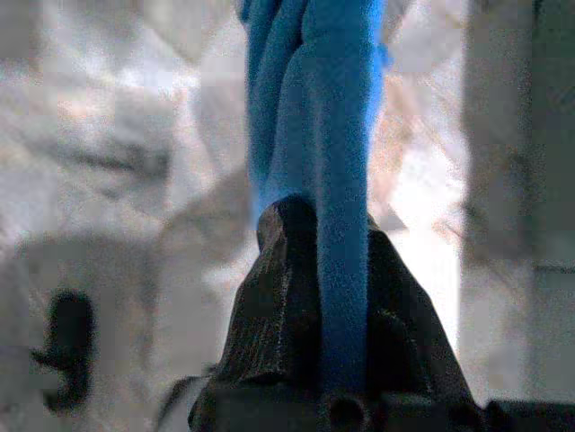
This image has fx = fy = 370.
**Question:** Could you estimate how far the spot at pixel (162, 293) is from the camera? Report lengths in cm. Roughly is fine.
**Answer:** Close to 65 centimeters.

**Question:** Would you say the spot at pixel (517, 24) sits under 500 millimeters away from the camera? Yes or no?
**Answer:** No

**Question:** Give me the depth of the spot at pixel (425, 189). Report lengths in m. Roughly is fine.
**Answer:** I'd say 0.76 meters.

